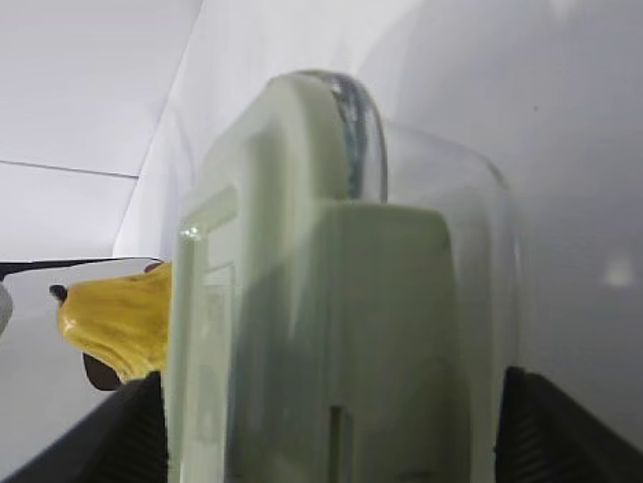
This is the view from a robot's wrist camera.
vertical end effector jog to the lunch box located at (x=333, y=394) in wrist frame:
1 cm up.
